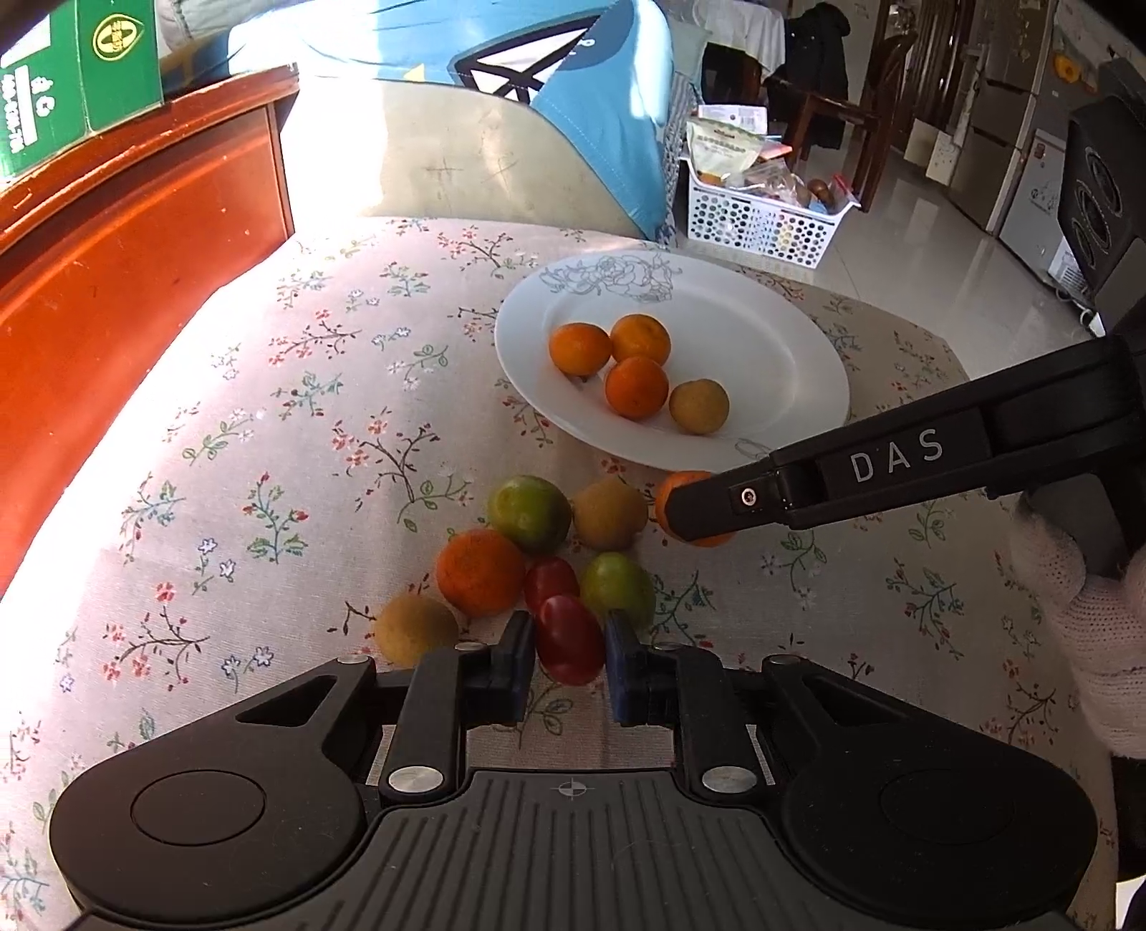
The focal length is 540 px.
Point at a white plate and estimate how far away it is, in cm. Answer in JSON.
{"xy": [734, 331], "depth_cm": 31.6}
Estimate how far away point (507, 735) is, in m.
0.164
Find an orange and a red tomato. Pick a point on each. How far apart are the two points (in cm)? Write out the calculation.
Orange: at (634, 382), depth ~ 24.3 cm
Red tomato: at (571, 642), depth ~ 13.5 cm
Difference across the image ~ 9.4 cm
Depth difference = 24.3 - 13.5 = 10.8 cm
Total distance = sqrt(difference across the image**2 + depth difference**2) = sqrt(9.4**2 + 10.8**2) = 14.3 cm
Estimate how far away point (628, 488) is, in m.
0.211
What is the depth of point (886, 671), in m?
0.184
